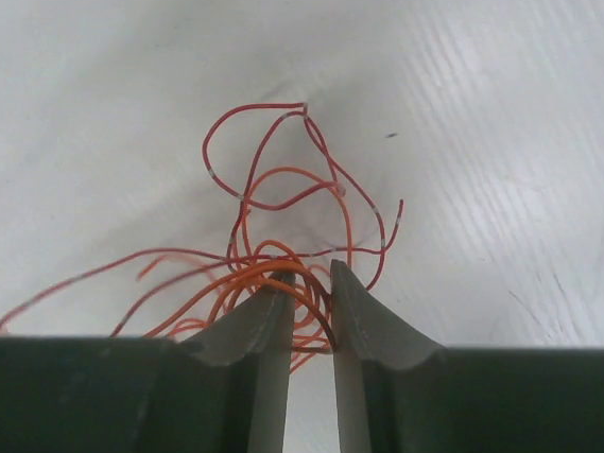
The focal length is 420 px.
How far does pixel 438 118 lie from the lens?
17.5cm

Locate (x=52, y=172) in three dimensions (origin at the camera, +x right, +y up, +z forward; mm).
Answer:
(-128, 28, 214)

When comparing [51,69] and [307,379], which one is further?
[307,379]

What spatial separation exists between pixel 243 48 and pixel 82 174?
0.345ft

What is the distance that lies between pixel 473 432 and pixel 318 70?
6.64 inches

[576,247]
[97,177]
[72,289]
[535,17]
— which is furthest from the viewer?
[72,289]

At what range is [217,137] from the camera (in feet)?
0.635

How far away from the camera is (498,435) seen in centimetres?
2.9

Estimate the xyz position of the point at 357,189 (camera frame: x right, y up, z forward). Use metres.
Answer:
(0.025, 0.017, 0.190)

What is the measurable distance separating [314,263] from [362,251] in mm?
24

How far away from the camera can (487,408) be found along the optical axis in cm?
3.0

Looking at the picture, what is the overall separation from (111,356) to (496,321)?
0.204 m

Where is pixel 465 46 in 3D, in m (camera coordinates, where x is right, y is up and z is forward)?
(0.066, 0.073, 0.164)

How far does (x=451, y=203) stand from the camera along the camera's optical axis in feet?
0.608

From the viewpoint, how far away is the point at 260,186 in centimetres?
19.8

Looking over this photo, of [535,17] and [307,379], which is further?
[307,379]

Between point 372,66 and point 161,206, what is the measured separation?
12.1 centimetres

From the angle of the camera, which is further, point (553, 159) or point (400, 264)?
point (400, 264)

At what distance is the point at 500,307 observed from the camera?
0.198 m

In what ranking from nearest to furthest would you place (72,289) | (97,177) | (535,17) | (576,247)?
(535,17), (576,247), (97,177), (72,289)

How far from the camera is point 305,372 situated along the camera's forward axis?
22.9 centimetres

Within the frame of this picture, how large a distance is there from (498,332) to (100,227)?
8.33 inches

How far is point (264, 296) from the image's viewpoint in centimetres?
10.7
